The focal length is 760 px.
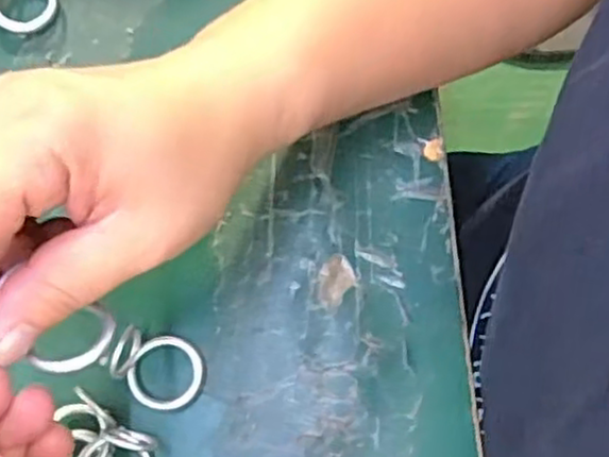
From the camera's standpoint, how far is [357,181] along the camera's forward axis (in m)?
0.307

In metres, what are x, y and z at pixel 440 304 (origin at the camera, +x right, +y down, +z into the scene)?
(0.053, 0.029, 0.292)

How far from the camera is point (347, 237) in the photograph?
0.300m

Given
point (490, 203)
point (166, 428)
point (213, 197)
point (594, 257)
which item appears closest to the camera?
point (594, 257)

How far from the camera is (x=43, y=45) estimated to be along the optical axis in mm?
330

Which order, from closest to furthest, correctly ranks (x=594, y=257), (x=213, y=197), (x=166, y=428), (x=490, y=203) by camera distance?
(x=594, y=257) → (x=213, y=197) → (x=166, y=428) → (x=490, y=203)

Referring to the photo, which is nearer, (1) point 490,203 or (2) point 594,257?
(2) point 594,257

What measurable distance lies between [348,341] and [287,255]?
4.1cm

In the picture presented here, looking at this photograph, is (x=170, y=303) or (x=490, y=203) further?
(x=490, y=203)

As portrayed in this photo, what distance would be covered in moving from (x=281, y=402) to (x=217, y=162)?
0.345 ft

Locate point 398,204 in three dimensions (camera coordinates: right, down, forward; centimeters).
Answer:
(3.7, -1.0, 30.3)

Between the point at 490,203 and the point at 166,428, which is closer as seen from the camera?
the point at 166,428

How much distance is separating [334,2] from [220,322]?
0.416 feet

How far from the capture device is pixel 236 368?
0.291m

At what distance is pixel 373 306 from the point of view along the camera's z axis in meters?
0.293

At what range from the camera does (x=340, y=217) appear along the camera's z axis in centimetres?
30.2

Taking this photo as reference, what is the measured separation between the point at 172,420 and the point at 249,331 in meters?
0.043

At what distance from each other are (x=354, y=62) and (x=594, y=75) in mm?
76

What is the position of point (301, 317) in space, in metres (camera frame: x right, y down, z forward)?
(-0.001, 0.034, 0.294)

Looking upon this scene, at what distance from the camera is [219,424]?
0.285 m

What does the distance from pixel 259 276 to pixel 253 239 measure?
15 millimetres

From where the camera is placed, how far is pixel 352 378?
28.5cm

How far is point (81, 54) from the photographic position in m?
0.329
